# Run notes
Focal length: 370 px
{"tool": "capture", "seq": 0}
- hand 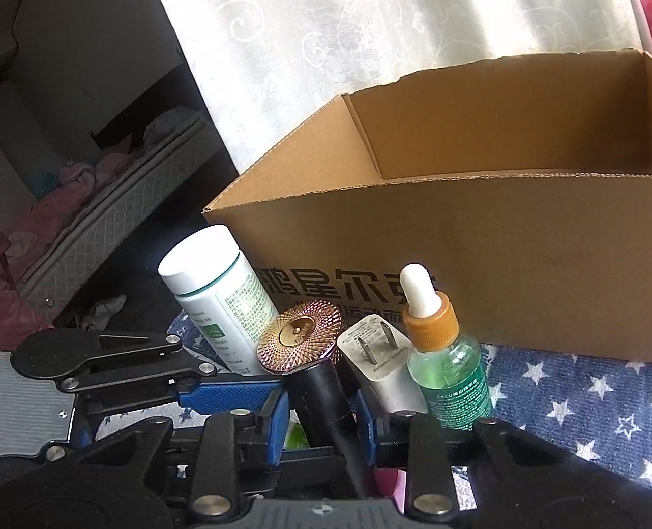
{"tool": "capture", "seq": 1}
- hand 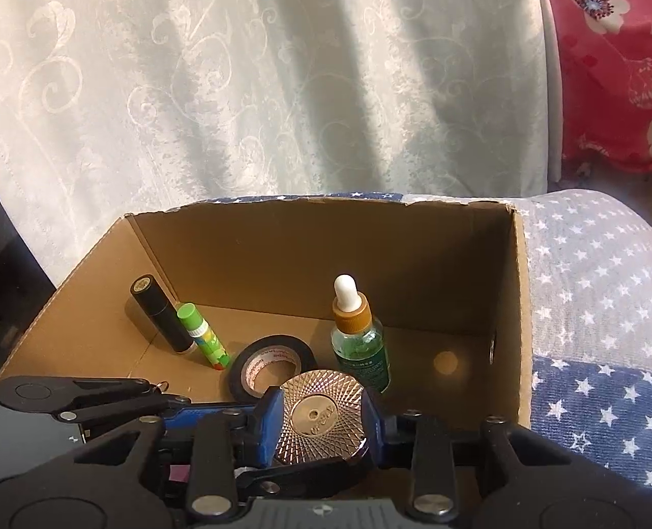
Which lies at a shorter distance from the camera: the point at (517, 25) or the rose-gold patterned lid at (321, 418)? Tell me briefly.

the rose-gold patterned lid at (321, 418)

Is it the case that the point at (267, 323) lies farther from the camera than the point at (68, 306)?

yes

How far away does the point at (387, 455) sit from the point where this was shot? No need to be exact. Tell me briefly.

Estimated at 9 centimetres.

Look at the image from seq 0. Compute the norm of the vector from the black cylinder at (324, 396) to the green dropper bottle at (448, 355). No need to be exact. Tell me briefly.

About 5 centimetres, straight-line.

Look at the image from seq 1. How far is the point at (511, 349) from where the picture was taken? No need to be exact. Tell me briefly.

It's about 14 centimetres away.

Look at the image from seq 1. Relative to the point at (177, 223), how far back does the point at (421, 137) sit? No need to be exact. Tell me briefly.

The point at (421, 137) sits 61 centimetres further back.

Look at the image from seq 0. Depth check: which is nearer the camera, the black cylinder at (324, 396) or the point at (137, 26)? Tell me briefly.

Closer: the black cylinder at (324, 396)

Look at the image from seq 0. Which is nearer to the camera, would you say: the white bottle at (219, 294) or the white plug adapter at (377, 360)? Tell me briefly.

Going with the white plug adapter.

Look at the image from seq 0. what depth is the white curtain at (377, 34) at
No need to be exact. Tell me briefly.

Looks like 57 centimetres.

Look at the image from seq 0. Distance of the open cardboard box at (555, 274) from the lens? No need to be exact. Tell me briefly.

It's roughly 14 centimetres from the lens.

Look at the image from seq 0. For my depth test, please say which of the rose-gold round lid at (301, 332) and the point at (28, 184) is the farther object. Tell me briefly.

The point at (28, 184) is the farther one.

